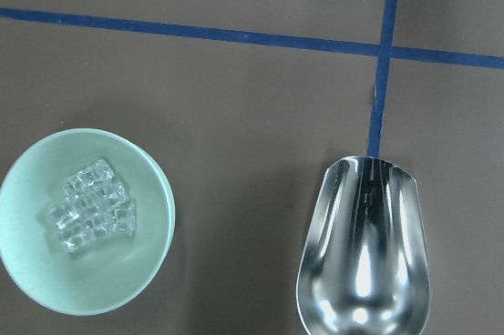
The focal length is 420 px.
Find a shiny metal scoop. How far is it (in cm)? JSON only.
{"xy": [363, 275], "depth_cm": 31.6}
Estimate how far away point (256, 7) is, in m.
0.362
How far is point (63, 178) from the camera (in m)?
0.355
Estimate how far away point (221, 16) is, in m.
0.364
